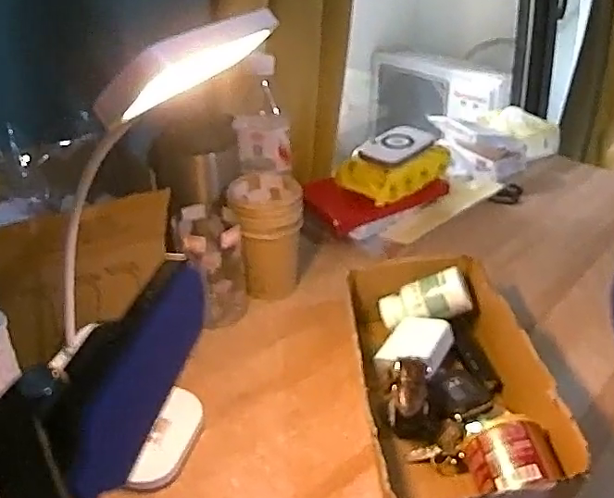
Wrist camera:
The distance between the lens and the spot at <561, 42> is 1294 millimetres.
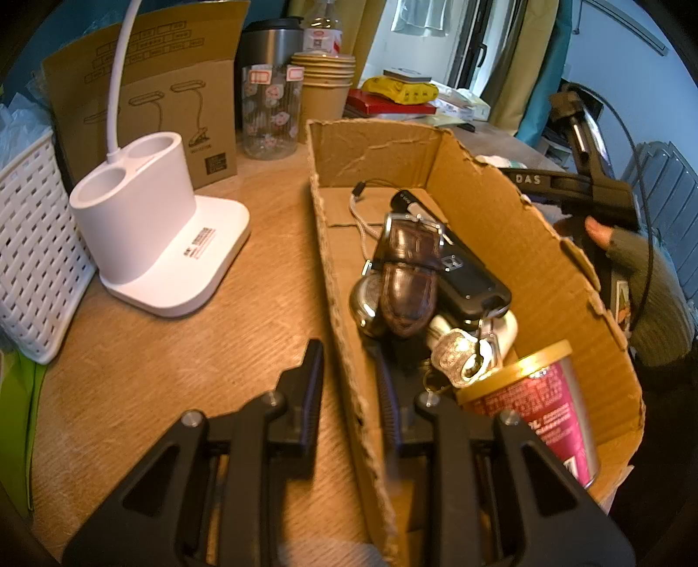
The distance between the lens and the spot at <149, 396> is 100 millimetres.
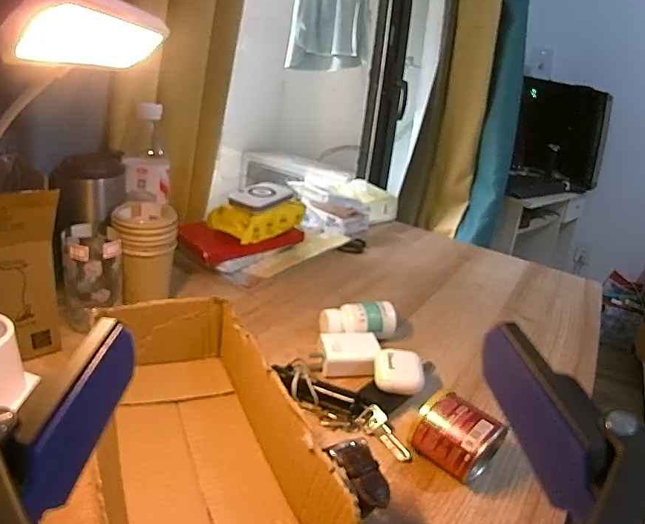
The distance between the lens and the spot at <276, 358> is 458 millimetres.
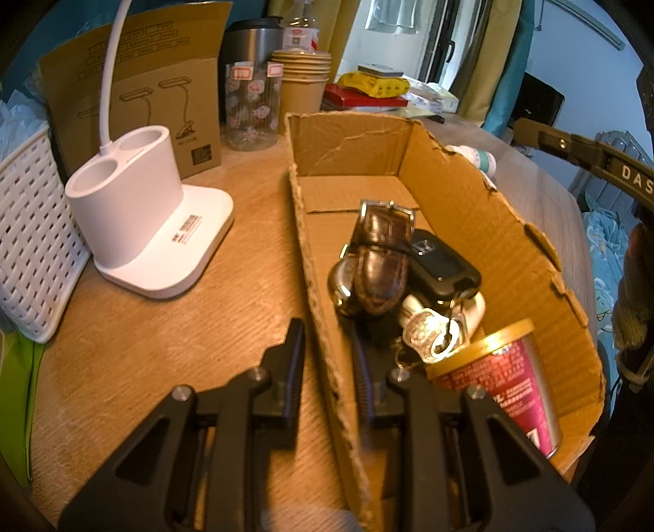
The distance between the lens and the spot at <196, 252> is 144 millimetres.
